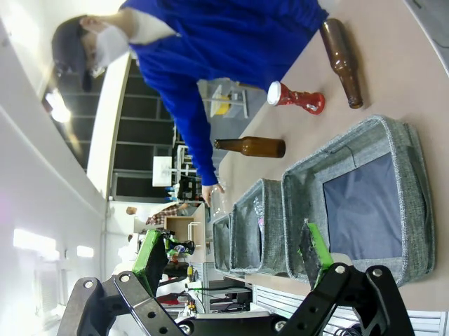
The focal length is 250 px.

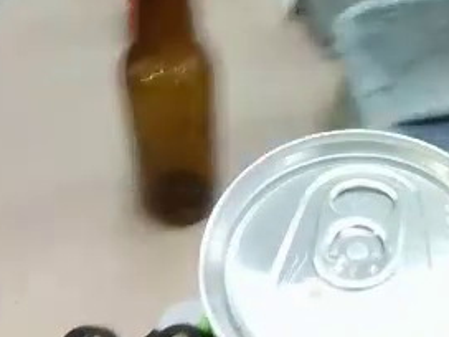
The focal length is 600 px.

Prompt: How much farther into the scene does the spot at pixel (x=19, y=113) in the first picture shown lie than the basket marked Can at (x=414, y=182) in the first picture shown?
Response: approximately 1.554 metres

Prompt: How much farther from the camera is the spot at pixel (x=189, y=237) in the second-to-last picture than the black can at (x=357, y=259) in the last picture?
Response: 2.656 metres

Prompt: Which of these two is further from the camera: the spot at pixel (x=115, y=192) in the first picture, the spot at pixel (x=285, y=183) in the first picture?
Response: the spot at pixel (x=115, y=192) in the first picture

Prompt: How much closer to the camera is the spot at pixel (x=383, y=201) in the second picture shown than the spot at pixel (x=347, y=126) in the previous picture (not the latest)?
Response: 0.331 metres

